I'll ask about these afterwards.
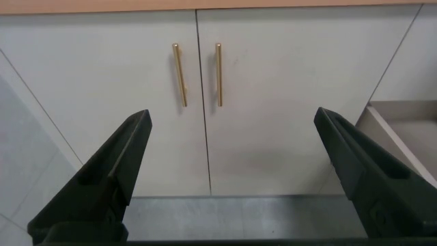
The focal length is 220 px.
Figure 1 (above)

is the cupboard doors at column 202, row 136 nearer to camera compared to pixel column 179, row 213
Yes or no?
yes

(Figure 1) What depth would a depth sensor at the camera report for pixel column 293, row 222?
85.2 centimeters

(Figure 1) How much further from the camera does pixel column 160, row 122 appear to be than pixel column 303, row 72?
9.3 centimeters

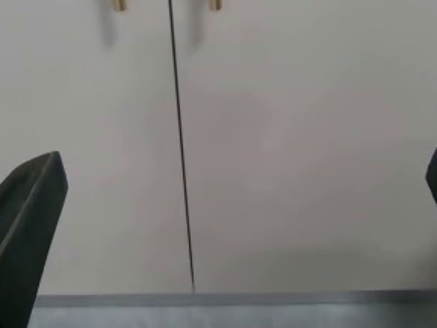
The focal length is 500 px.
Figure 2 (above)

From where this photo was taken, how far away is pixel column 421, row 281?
71.4 centimeters

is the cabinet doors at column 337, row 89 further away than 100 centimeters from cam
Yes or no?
no

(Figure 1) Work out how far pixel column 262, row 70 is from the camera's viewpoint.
46.3 centimeters

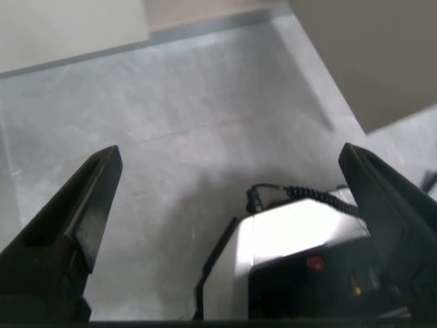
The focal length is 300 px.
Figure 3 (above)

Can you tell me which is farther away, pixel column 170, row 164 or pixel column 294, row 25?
pixel column 294, row 25

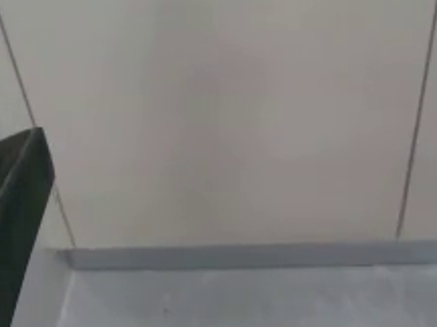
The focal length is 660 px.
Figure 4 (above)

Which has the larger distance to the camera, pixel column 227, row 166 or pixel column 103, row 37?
pixel column 227, row 166

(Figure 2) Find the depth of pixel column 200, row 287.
70.1 centimeters

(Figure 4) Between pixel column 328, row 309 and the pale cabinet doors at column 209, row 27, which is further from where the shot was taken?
pixel column 328, row 309

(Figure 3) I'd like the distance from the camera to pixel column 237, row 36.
88.1 centimeters

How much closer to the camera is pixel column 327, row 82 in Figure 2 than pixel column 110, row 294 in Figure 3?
23.8 centimeters

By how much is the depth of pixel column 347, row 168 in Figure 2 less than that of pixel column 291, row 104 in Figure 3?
29.6 centimeters

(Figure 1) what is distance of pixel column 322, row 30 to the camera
40.6 centimeters

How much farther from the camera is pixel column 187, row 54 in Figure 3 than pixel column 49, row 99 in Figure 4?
19.0 centimeters

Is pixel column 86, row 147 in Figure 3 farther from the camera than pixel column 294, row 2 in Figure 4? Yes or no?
yes

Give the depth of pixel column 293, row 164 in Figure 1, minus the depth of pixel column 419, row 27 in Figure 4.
9.9 centimeters

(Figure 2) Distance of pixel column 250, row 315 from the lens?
80.6 centimeters

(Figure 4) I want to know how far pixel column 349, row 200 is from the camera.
75.1 centimeters

